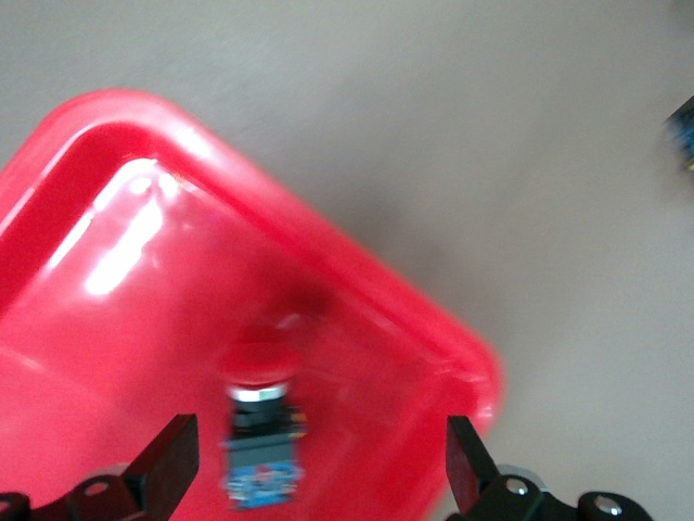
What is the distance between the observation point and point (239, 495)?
0.682 ft

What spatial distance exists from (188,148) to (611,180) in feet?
0.871

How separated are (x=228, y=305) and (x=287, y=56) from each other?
0.434 feet

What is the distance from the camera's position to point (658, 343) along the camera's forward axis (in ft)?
1.027

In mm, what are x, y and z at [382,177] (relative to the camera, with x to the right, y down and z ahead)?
(18, -49, 237)

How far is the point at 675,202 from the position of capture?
0.981ft

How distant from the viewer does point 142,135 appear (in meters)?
0.180

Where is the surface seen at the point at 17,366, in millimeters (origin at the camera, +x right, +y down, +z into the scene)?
(-158, 48, 198)

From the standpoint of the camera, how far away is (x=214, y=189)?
0.673 ft

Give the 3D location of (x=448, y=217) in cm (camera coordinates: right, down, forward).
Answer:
(5.9, -2.8, 25.1)

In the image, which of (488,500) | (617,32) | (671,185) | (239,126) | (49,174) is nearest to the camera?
(488,500)

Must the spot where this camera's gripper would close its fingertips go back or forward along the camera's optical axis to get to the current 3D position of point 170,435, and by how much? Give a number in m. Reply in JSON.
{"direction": "back", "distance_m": 0.033}

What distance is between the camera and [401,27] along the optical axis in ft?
0.749

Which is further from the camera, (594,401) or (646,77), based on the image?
(594,401)

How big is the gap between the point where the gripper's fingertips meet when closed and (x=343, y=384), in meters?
0.082

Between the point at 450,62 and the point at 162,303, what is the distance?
0.206 m

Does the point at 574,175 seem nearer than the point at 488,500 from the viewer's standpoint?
No

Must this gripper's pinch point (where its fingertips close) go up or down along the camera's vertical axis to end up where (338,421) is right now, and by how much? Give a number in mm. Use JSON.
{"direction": "down", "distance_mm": 30}

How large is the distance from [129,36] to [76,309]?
0.432 feet

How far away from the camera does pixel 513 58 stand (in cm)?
24.9

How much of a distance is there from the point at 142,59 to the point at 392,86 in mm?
126

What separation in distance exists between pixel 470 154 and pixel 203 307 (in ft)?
0.574

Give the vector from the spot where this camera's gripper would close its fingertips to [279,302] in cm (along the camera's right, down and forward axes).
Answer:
(-2.8, -4.2, 6.5)

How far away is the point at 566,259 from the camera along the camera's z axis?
279 millimetres

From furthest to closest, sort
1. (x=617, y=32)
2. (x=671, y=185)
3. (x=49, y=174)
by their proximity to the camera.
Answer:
(x=671, y=185)
(x=617, y=32)
(x=49, y=174)

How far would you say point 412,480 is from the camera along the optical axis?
24.2 centimetres

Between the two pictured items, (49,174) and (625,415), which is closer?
(49,174)
